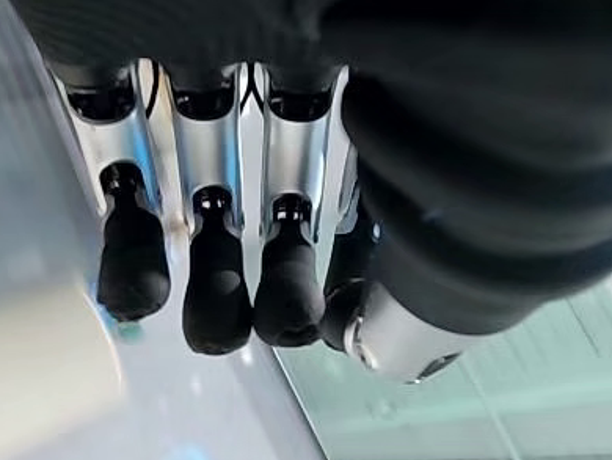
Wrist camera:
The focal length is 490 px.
Query: Which is more close to camera, the spot at (294, 49) or the spot at (283, 219)?
Result: the spot at (294, 49)
Query: The spot at (284, 240) nearer to the lens than the spot at (507, 115)? (yes/no)
Result: no
Query: From the camera, how far is the spot at (484, 291)? Report lengths in cm.
Result: 7.2 cm
Query: What's the distance from my viewpoint to the spot at (220, 104)? Report lengths in cm.
Result: 11.2 cm
Query: How far back from the lens is the spot at (185, 154)? Report lengths in cm.
Result: 12.1 cm
Query: Tell me how far it is between the spot at (185, 154) and the spot at (507, 115). Report lengths in cm.
Result: 8.4 cm
Query: how far between the spot at (284, 240) and the spot at (283, 219)
Report lengths in cm.
Result: 0.7 cm
Query: The spot at (220, 104) is how far from the spot at (484, 291)? Report lengths in cm.
Result: 7.0 cm
